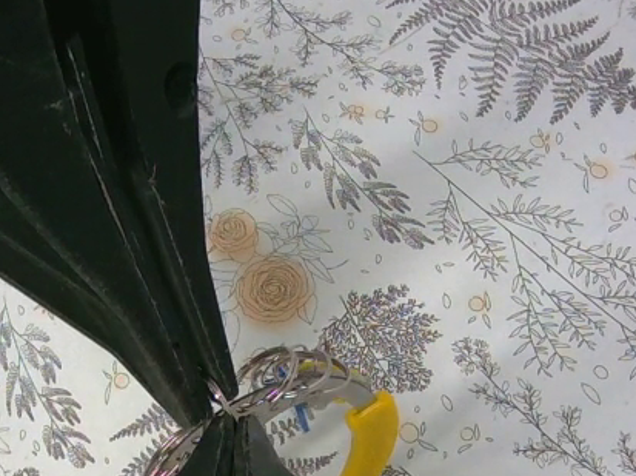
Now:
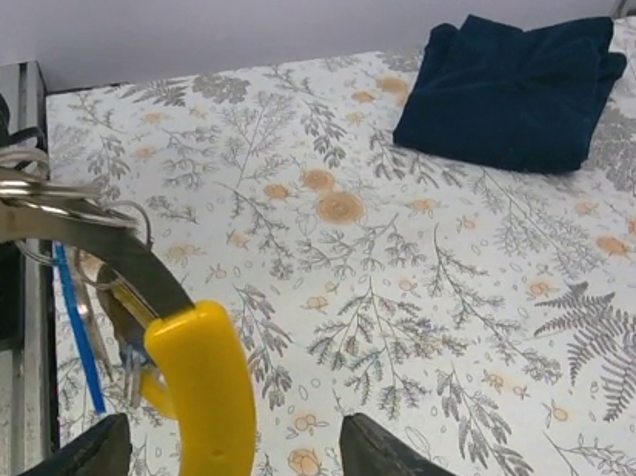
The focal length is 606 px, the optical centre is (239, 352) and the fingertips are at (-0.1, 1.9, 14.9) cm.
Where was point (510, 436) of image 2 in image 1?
[379, 168]
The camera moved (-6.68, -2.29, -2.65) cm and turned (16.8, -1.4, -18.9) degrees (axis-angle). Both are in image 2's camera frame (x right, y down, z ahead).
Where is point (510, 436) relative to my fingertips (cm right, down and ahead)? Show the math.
In image 1: (379, 168)
Lens distortion: small
With the camera's turn undone = (379, 168) rotated by (-16.8, 1.4, 18.9) degrees = (412, 403)
Parallax in x = 412 - 510 = -98 px
Pixels from centre = 412 - 239 = 173 px
Depth = (focal length * move right - pixels from centre * move ahead) / parallax = (606 * (-6.68) - 173 * (-2.65)) / (-98) = (-4048.08 - (-458.45)) / (-98) = -3589.63 / (-98) = 36.6 cm
Right of the camera ~ 16.5 cm
Down from the camera ~ 5.2 cm
Offset = (right, down, depth) - fingertips = (16.5, 5.2, 36.6) - (-0.1, 1.9, 14.9) = (16.6, 3.3, 21.7) cm
Between the fingers? no
